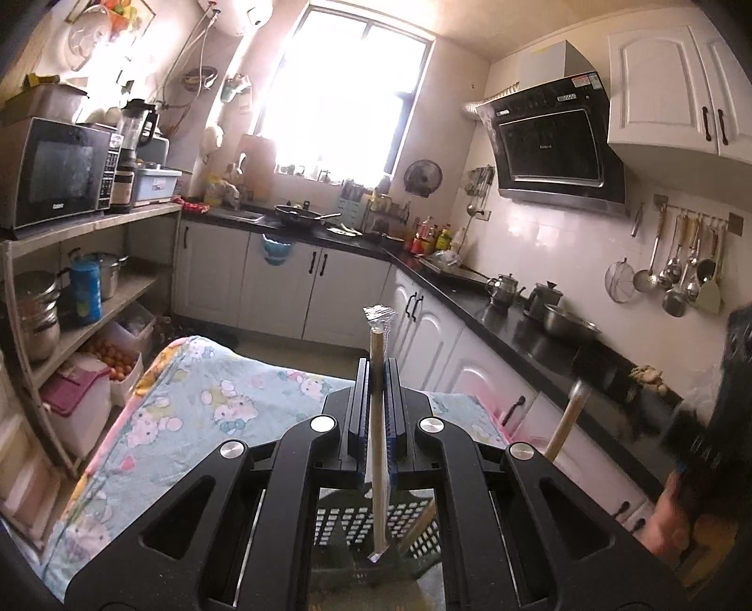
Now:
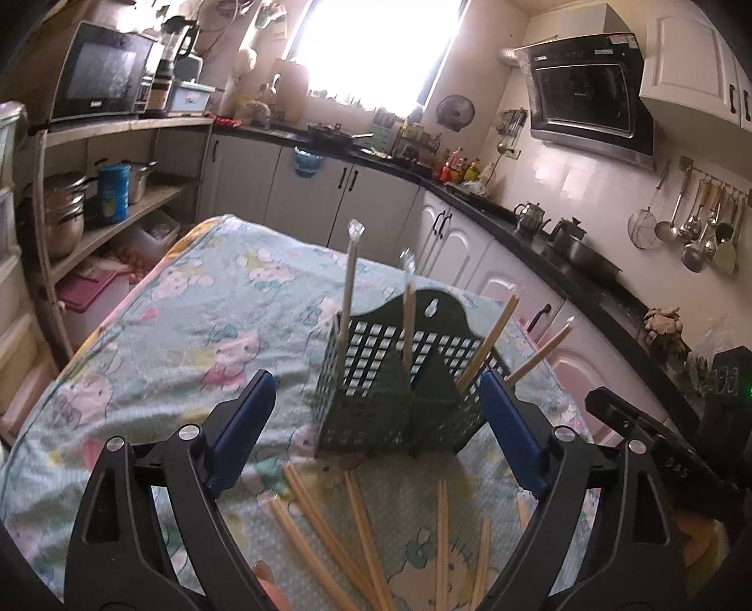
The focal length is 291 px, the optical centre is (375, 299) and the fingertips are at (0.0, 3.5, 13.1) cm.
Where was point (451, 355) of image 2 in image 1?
[396, 519]
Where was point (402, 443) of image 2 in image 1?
[360, 582]
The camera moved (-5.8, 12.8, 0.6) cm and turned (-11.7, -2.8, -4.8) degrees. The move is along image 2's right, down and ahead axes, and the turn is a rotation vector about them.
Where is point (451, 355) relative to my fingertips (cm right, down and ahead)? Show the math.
Match in image 1: (396, 519)
Lens distortion: too large to triangulate
Estimated depth: about 30.4 cm
Right of the camera: about 8.2 cm
Down from the camera: about 6.0 cm
From the fingertips = (right, down, depth) - fingertips = (8.2, 6.0, 30.4) - (0.0, 3.5, 13.1) = (8.2, 2.5, 17.3) cm
Would closing now pinch that exact spot? no
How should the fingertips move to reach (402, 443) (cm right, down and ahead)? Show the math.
Match in image 1: (360, 582)
Lens distortion: too large to triangulate
Estimated depth: about 27.1 cm
Right of the camera: about 2.8 cm
Down from the camera: about 14.7 cm
From the fingertips = (right, down, depth) - fingertips = (2.8, 14.7, 27.1) - (0.0, 3.5, 13.1) = (2.8, 11.2, 14.0) cm
Would closing now pinch that exact spot? no
